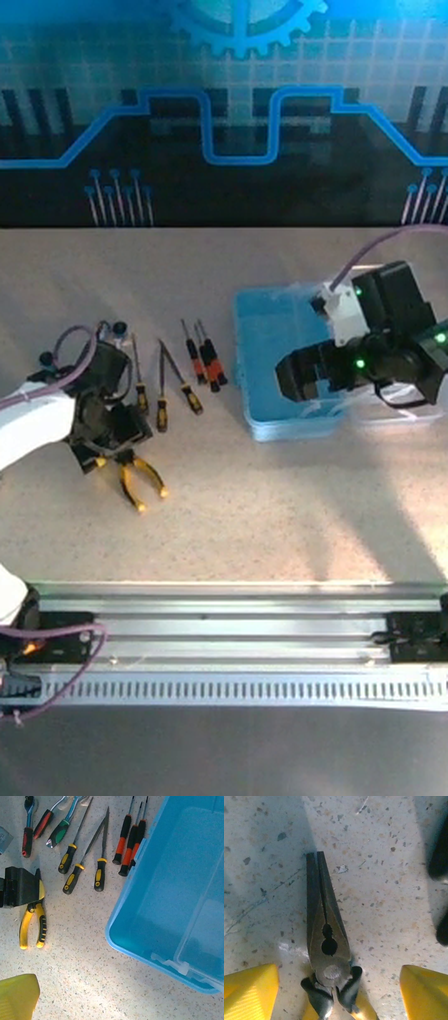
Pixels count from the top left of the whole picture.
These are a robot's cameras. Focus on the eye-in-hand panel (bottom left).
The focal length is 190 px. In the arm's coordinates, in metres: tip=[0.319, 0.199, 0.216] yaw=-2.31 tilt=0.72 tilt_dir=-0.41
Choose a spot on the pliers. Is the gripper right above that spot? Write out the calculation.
Pliers: at (25, 927)
Where the gripper would land: (162, 966)
Error right in the picture ≈ -0.272 m
Error up in the picture ≈ 0.068 m
Picture right, in the arm's axes = (cos(yaw), sin(yaw)) = (cos(-2.31), sin(-2.31)) = (-0.674, -0.739)
Picture up, in the arm's axes = (-sin(yaw), cos(yaw)) = (0.739, -0.674)
Move = error right × picture right + error up × picture up = -0.272 × (-0.674, -0.739) + 0.068 × (0.739, -0.674) = (0.234, 0.155) m
Goal = tip + move = (0.319, 0.199) + (0.234, 0.155) = (0.553, 0.354) m
Length of the move = √(0.234² + 0.155²) = 0.281 m
Lined up (within 0.02 m)? 0.281 ≥ 0.02, so no
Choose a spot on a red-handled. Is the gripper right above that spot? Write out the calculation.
Red-handled: at (27, 830)
Where the gripper would land: (162, 966)
Error right in the picture ≈ -0.282 m
Error up in the picture ≈ 0.276 m
Picture right, in the arm's axes = (cos(yaw), sin(yaw)) = (cos(-2.31), sin(-2.31)) = (-0.674, -0.739)
Picture up, in the arm's axes = (-sin(yaw), cos(yaw)) = (0.739, -0.674)
Move = error right × picture right + error up × picture up = -0.282 × (-0.674, -0.739) + 0.276 × (0.739, -0.674) = (0.394, 0.022) m
Goal = tip + move = (0.319, 0.199) + (0.394, 0.022) = (0.713, 0.221) m
Length of the move = √(0.394² + 0.022²) = 0.395 m
Lined up (within 0.02 m)? 0.395 ≥ 0.02, so no
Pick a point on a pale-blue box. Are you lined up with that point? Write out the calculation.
Pale-blue box: at (130, 882)
Where the gripper would land: (162, 966)
Error right in the picture ≈ -0.038 m
Error up in the picture ≈ 0.106 m
Picture right, in the arm's axes = (cos(yaw), sin(yaw)) = (cos(-2.31), sin(-2.31)) = (-0.674, -0.739)
Picture up, in the arm's axes = (-sin(yaw), cos(yaw)) = (0.739, -0.674)
Move = error right × picture right + error up × picture up = -0.038 × (-0.674, -0.739) + 0.106 × (0.739, -0.674) = (0.104, -0.043) m
Goal = tip + move = (0.319, 0.199) + (0.104, -0.043) = (0.423, 0.156) m
Length of the move = √(0.104² + (-0.043)²) = 0.113 m
Lined up (within 0.02 m)? 0.113 ≥ 0.02, so no
